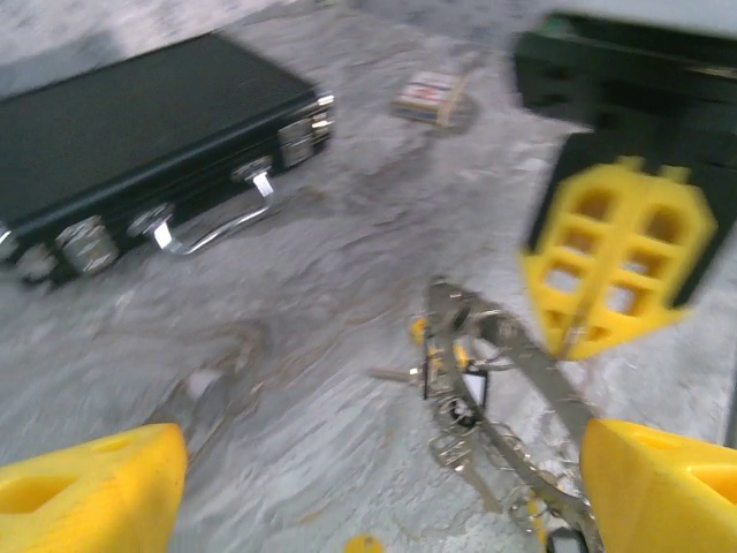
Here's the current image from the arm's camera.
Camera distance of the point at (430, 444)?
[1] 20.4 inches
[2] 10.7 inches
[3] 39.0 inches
2
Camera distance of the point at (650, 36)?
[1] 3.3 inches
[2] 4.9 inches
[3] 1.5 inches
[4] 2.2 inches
2
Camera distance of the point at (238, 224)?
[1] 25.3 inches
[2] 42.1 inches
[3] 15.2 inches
3
